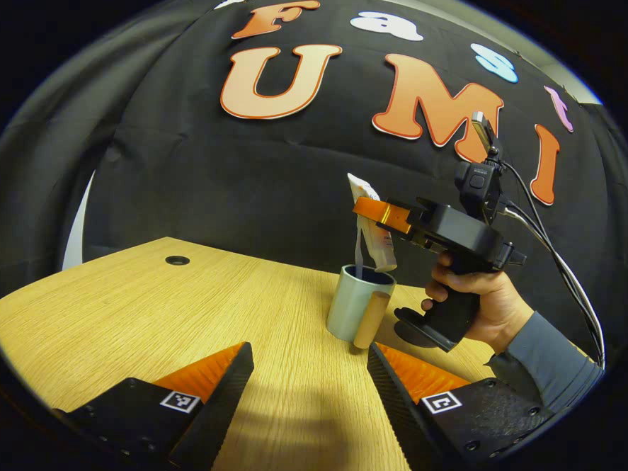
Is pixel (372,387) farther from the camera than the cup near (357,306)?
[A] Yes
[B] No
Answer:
B
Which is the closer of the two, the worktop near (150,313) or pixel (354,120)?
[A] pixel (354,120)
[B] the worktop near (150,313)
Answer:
B
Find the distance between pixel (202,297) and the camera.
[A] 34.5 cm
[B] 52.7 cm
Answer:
A
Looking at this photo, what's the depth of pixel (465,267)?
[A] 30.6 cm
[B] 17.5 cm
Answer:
B
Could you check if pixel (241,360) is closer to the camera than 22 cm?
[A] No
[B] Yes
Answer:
B
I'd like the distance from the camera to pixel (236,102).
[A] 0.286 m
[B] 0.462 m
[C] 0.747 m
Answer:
B
